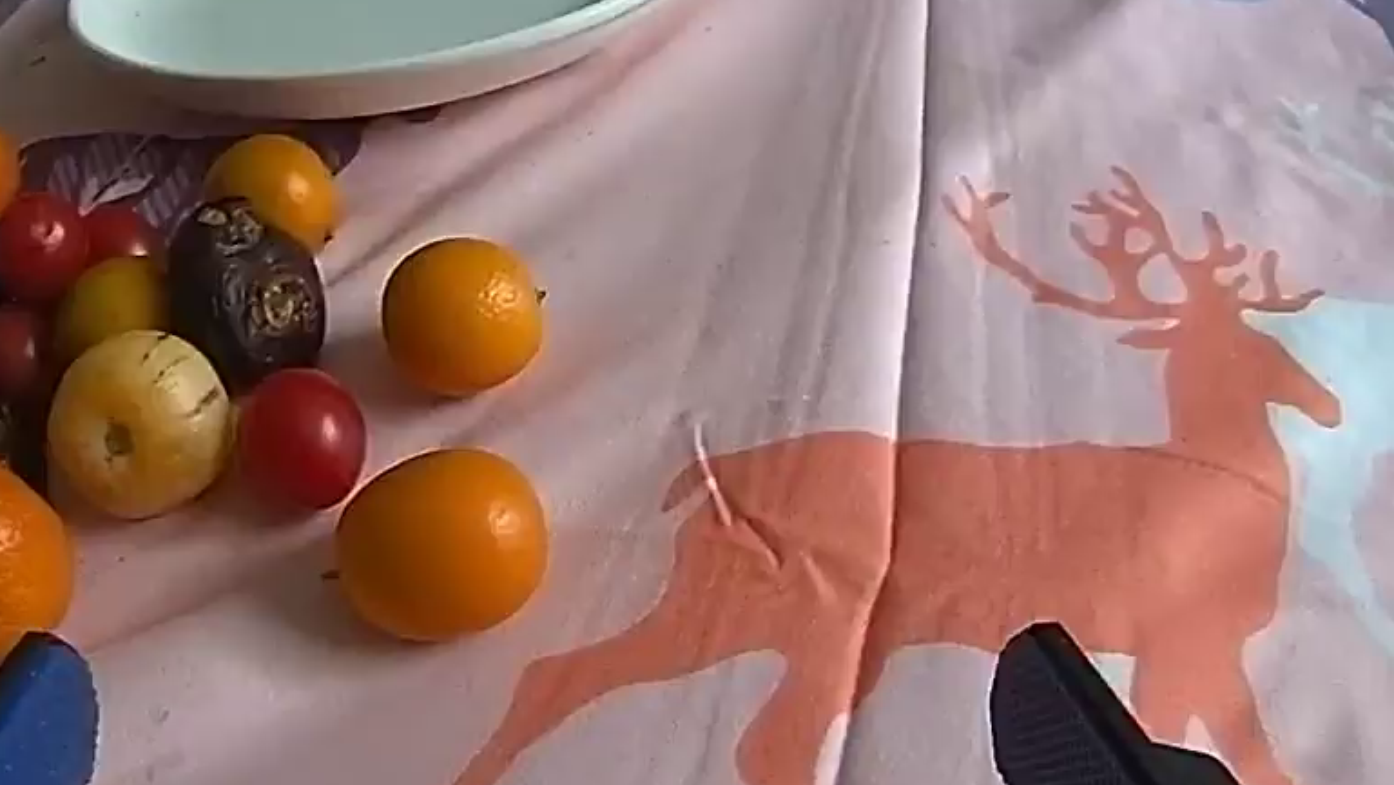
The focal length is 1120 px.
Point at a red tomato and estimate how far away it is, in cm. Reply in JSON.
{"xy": [305, 436], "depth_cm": 23.3}
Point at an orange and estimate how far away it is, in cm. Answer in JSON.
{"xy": [446, 542], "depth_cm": 20.1}
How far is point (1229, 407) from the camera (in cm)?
22.5
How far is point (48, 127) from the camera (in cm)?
38.9
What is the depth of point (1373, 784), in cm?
15.3
